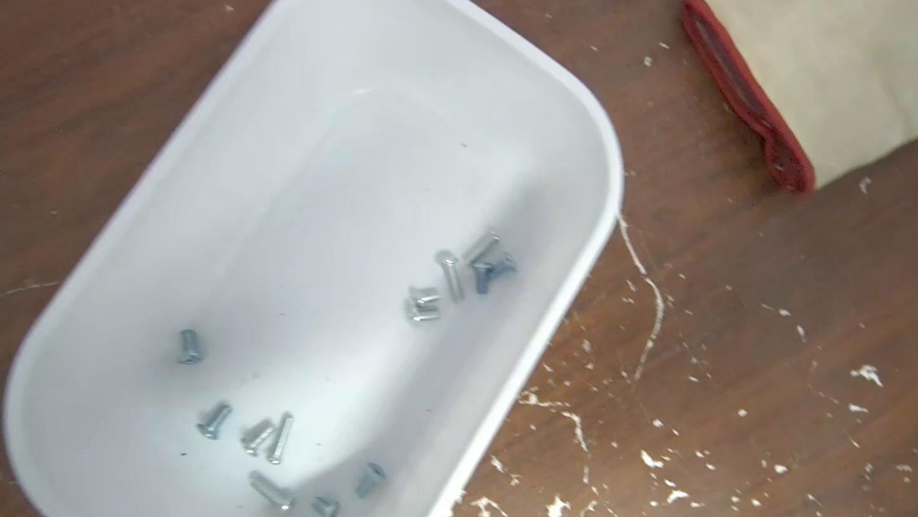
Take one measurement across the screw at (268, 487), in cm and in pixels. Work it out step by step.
Real span ~ 2.5 cm
Endpoints: (251, 473), (291, 506)
Span in pixels = sqrt((291 - 251)**2 + (506 - 473)**2) = 52 px
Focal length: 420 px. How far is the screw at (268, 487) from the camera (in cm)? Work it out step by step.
Depth = focal length * real span / span in pixels = 420 * 2.5 / 52 = 20.2 cm
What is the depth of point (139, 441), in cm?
20.4
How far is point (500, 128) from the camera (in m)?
0.217
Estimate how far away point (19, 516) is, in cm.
20.9
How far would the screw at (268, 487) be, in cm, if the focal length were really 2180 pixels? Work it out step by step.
Depth = focal length * real span / span in pixels = 2180 * 2.5 / 52 = 104.8 cm
